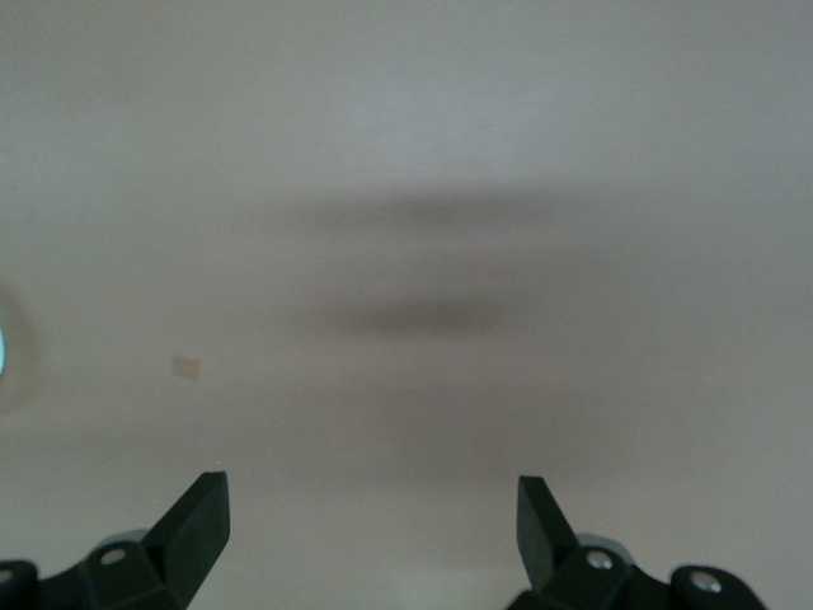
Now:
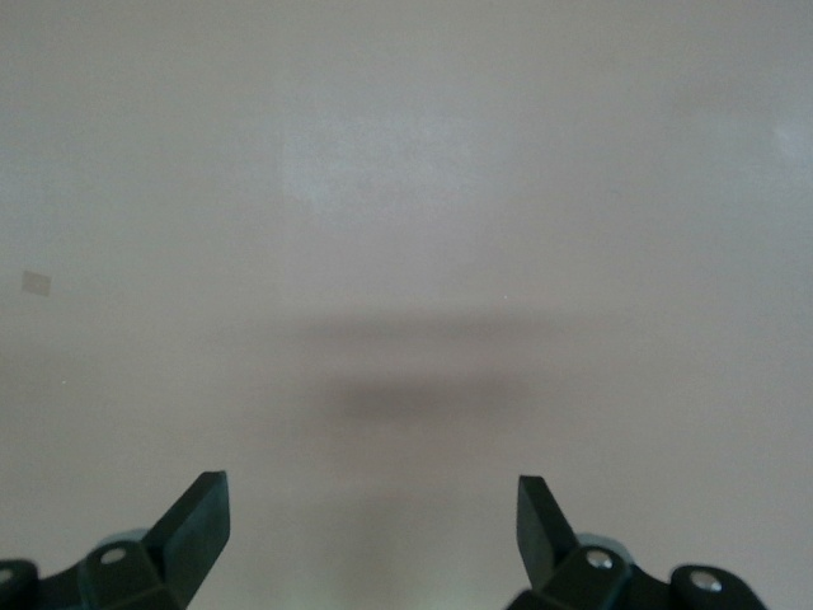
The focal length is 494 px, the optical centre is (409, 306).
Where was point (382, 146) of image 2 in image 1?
[577, 209]
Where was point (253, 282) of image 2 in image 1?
[421, 364]
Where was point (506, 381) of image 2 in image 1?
[702, 465]
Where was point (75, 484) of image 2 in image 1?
[238, 556]
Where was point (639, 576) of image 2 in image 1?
on the gripper
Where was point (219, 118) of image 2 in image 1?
[382, 183]
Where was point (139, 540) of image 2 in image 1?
on the gripper
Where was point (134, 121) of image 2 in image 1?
[284, 190]
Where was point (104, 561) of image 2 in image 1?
on the gripper
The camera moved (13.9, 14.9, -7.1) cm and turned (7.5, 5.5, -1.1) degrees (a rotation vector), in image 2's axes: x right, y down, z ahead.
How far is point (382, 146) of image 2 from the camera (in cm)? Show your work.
In image 1: (577, 209)
Lens distortion: small
With the camera's turn undone = (577, 209) rotated by (-7.5, -5.5, 1.1) degrees = (524, 279)
Parallax in x = 524 − 382 = 142 px
Pixels from centre = 524 − 409 = 115 px
Depth = (focal length × move right − pixels from centre × move ahead) ÷ parallax = (494 × 13.9 − 115 × (-7.1)) ÷ 142 = (6866.6 − (-816.5)) ÷ 142 = 7683.1 ÷ 142 = 54.1 cm
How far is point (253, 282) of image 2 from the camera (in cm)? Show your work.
In image 1: (421, 364)
Lens distortion: small
With the camera's turn undone = (421, 364) rotated by (-7.5, -5.5, 1.1) degrees = (371, 431)
Parallax in y = 431 − 282 = 149 px
Pixels from centre = 431 − 306 = 125 px
Depth = (focal length × move down − pixels from centre × move ahead) ÷ parallax = (494 × 14.9 − 125 × (-7.1)) ÷ 149 = (7360.6 − (-887.5)) ÷ 149 = 8248.1 ÷ 149 = 55.4 cm
